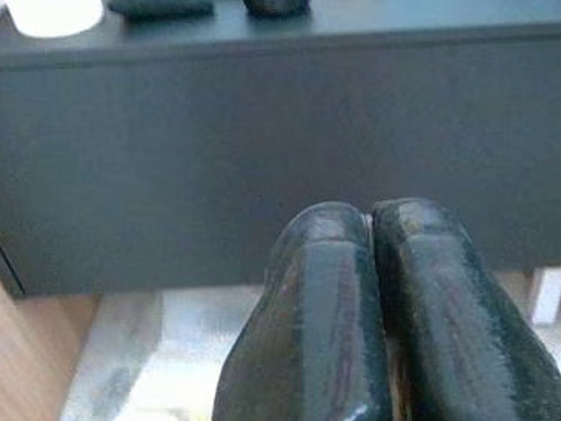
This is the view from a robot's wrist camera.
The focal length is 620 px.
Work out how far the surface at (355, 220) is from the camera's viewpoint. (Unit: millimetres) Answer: Roughly 84 millimetres.
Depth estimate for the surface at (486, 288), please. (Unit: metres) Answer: Roughly 0.067 metres.
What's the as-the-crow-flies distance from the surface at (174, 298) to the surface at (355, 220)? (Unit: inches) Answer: Roughly 42.5 inches.
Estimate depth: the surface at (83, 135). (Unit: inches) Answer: Roughly 27.3 inches.
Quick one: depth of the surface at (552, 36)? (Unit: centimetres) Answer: Roughly 60.8 centimetres.
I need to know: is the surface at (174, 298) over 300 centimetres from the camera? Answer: No.
